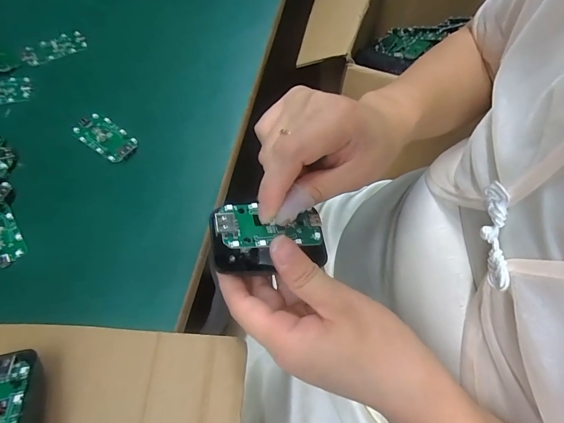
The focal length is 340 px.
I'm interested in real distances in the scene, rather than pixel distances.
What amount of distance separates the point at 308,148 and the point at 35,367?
206 mm

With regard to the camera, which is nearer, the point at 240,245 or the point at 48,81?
the point at 240,245

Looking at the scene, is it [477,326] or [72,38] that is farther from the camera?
[72,38]

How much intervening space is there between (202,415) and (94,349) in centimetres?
8.4

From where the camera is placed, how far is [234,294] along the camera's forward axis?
197 millimetres

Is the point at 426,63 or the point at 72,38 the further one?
the point at 72,38

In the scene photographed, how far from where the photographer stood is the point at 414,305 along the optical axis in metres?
0.26

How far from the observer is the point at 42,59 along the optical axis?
350mm

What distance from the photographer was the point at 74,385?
0.21 metres

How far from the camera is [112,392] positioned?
214 mm

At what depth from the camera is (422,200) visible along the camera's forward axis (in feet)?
0.98

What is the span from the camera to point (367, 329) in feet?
0.55

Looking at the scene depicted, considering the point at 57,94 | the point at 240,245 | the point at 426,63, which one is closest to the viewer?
the point at 240,245

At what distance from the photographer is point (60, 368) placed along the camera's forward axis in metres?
0.22

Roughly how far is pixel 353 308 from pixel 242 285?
66 mm

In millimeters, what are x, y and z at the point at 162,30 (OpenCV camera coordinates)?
(-150, -229, 429)

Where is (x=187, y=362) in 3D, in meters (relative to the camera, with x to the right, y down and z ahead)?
(-0.062, 0.099, 0.224)

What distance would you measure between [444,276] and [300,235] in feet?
0.40

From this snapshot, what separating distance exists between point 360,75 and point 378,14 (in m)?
0.39

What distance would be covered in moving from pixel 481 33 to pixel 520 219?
0.612 ft

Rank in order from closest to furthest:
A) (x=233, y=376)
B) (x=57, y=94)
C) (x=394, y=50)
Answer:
1. (x=233, y=376)
2. (x=57, y=94)
3. (x=394, y=50)

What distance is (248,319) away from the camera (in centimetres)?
18.6

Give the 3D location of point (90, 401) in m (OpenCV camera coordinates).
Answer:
(-0.120, 0.118, 0.212)
